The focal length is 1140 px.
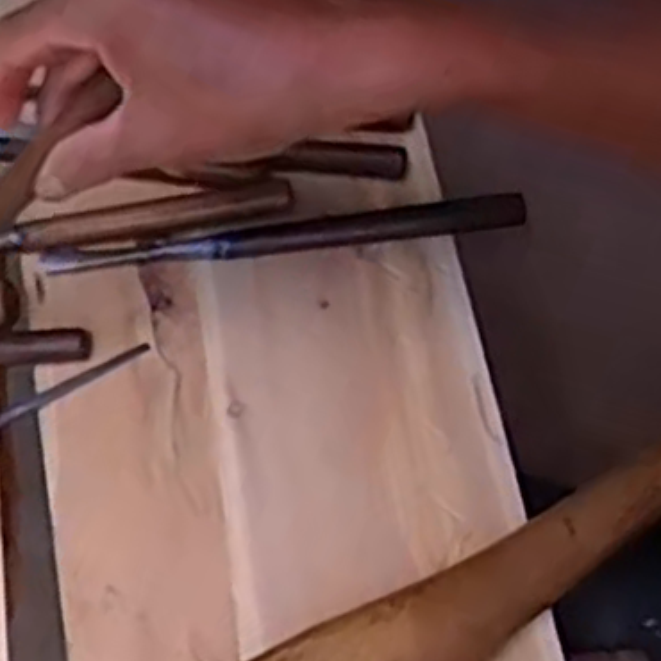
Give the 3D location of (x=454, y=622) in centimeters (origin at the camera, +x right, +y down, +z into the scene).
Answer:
(4.9, 11.7, 47.0)

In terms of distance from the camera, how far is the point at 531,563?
0.485 metres

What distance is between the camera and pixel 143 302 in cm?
59.3

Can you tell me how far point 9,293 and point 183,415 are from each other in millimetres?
110

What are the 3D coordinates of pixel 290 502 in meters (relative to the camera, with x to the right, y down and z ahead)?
(-0.019, 0.080, 0.540)

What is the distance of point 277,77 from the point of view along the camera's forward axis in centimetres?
38.0

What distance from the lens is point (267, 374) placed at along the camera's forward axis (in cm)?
57.0

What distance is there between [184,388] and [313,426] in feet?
0.221

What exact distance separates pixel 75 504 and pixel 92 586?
0.133 feet

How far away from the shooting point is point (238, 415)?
55.9 cm

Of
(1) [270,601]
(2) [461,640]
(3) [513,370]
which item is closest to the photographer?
(2) [461,640]

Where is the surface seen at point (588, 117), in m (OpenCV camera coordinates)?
(0.093, -0.077, 0.408)

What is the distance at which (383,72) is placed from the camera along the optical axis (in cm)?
37.5

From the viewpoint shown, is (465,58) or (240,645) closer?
(465,58)

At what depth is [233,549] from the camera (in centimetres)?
52.8

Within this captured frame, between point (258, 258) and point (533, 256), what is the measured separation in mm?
769

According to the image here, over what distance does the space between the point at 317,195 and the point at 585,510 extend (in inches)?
9.03

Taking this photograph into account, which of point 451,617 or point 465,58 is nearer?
point 465,58

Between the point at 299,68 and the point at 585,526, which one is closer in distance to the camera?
the point at 299,68

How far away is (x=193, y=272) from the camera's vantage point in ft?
1.963

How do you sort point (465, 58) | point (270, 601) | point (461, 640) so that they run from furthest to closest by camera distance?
point (270, 601) → point (461, 640) → point (465, 58)

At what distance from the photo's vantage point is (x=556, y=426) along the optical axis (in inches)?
55.92

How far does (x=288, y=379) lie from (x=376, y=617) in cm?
14.0
